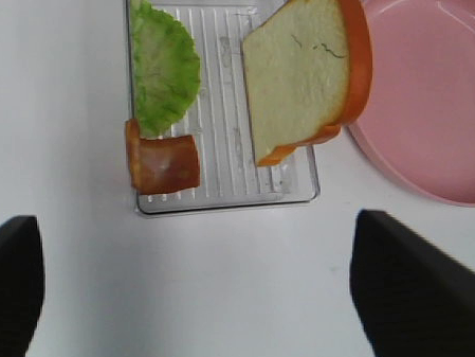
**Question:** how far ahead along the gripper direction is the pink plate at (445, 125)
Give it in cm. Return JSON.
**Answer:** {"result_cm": 32.8}

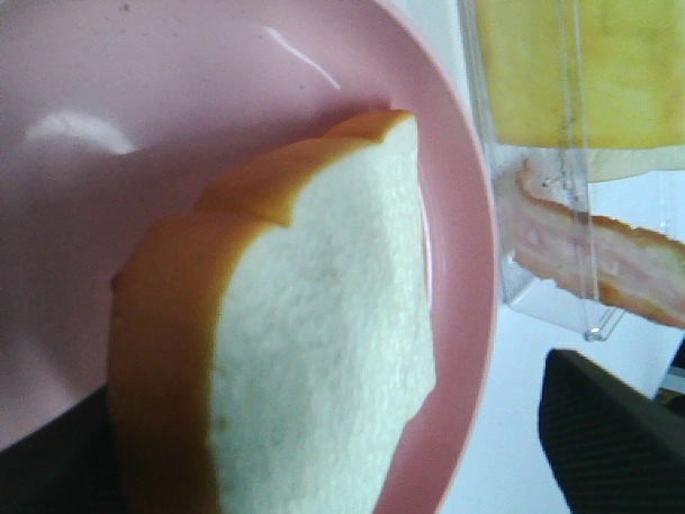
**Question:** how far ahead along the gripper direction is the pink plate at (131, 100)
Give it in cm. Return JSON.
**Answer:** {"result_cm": 3.7}

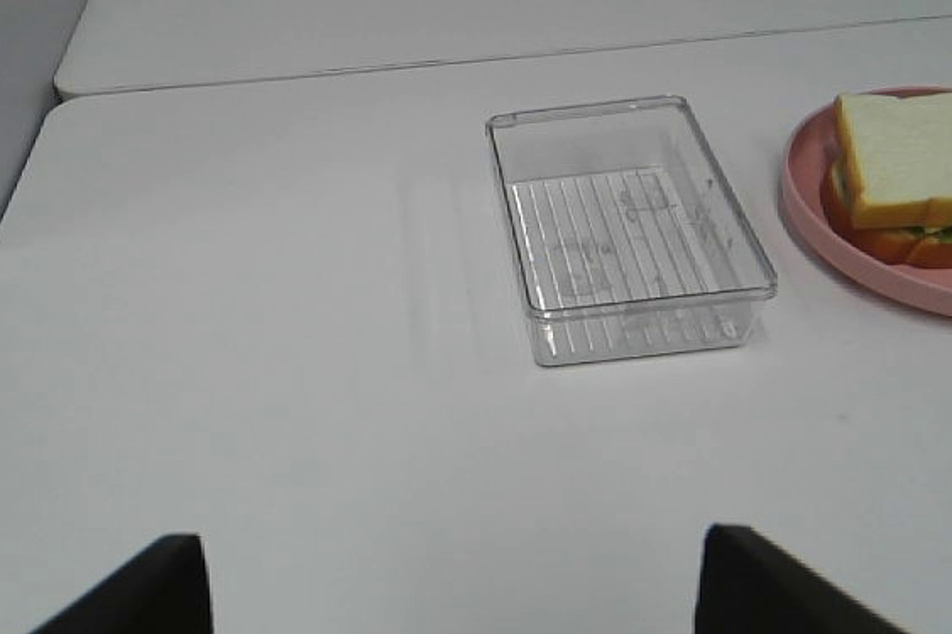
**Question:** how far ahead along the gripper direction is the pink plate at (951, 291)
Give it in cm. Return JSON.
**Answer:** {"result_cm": 34.2}

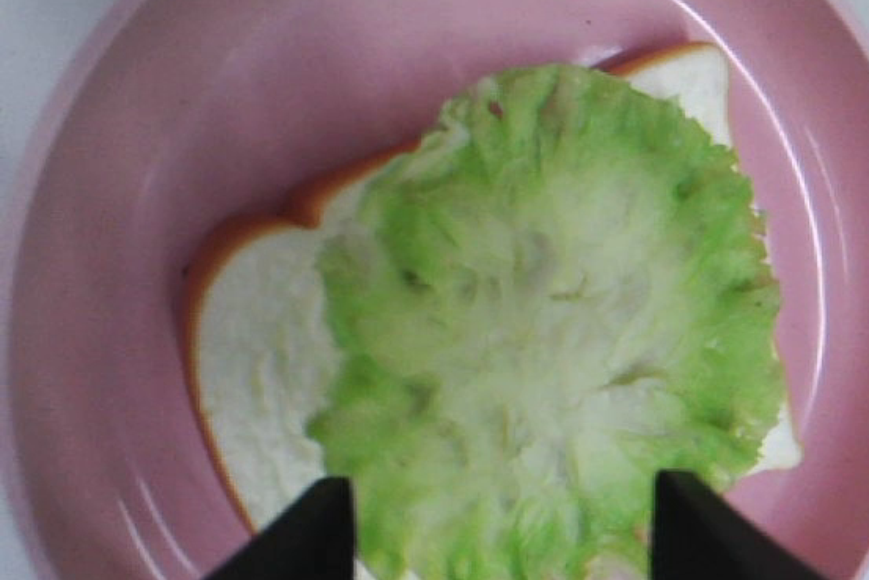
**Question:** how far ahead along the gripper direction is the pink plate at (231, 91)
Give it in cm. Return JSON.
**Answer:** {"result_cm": 5.6}

